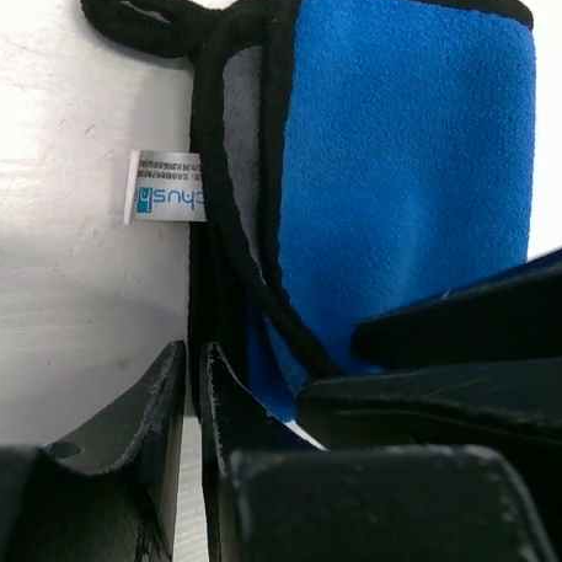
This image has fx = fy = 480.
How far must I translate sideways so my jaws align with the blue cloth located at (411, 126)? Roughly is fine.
I'd say 3 inches to the right.
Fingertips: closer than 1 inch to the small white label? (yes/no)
no
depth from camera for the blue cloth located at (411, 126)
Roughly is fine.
6 inches or so.
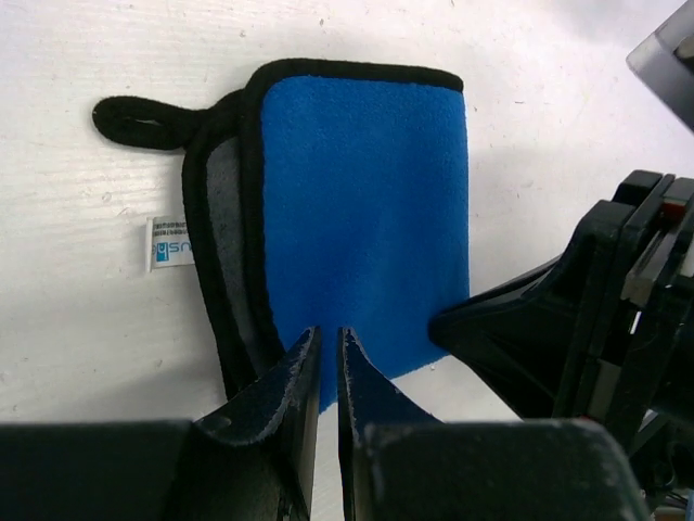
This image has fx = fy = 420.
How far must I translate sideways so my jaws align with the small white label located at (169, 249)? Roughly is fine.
I'd say 3 inches to the left.
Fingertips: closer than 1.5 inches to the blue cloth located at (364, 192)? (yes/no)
no
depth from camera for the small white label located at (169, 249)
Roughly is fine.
7 inches or so.
